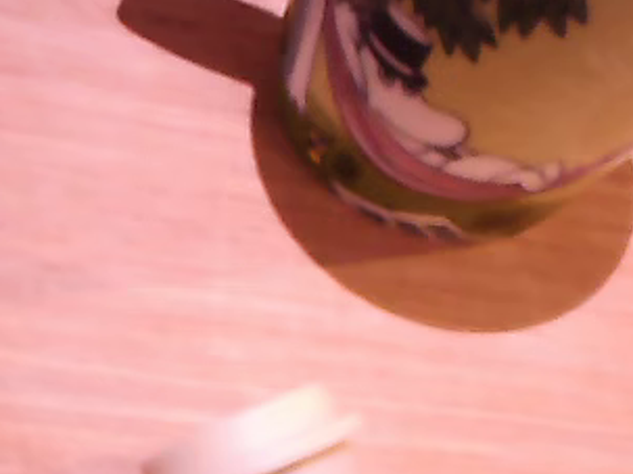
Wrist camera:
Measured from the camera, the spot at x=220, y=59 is 19.9 cm away.
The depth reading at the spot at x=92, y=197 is 17.5 cm.
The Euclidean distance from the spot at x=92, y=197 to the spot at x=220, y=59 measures 4.3 cm.
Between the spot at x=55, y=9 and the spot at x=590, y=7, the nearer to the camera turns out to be the spot at x=590, y=7.
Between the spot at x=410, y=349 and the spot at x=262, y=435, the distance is 6.1 cm.
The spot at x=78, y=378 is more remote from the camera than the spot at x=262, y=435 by 3.5 cm.
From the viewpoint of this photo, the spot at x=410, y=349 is 17.8 cm away.
